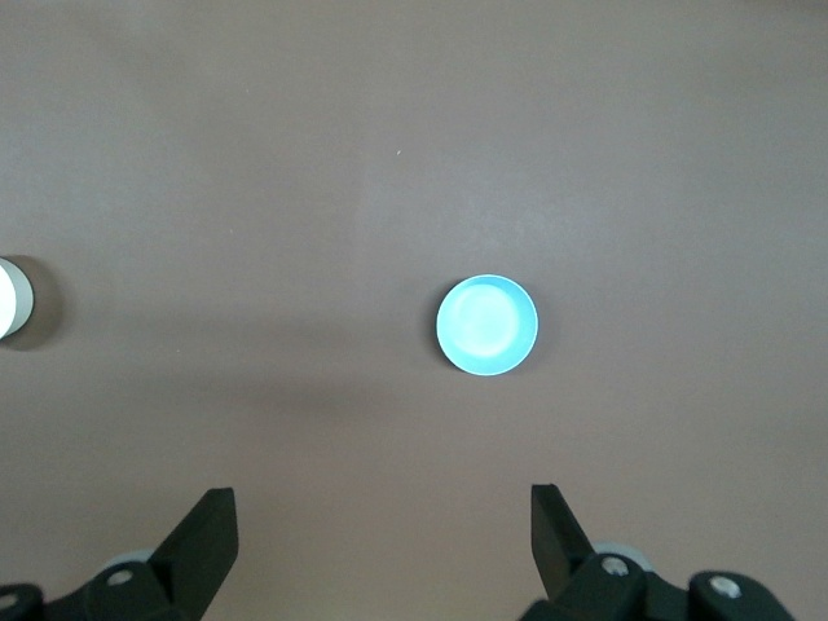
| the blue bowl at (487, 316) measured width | 0.122 m. |
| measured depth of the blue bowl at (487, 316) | 0.629 m. |
